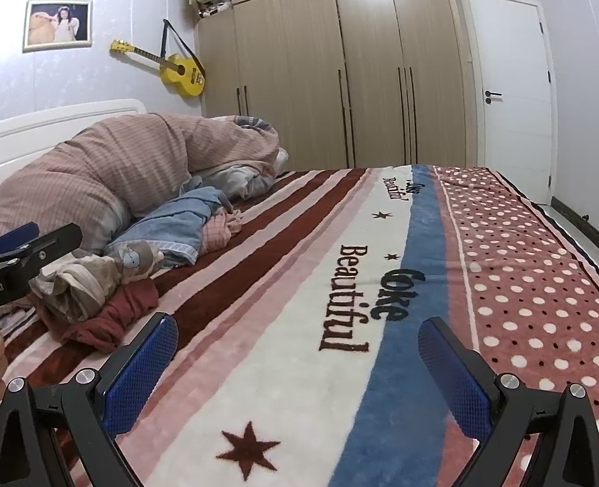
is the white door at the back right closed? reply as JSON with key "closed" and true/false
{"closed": true}
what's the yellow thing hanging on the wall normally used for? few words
playing music
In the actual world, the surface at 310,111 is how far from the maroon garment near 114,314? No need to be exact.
199 cm
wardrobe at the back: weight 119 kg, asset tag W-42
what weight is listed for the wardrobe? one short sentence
The wardrobe's listed weight is 119 kg.
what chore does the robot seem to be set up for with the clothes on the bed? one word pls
Folding
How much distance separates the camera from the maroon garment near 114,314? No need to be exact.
33 cm
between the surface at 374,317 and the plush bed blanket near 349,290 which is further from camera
the plush bed blanket near 349,290
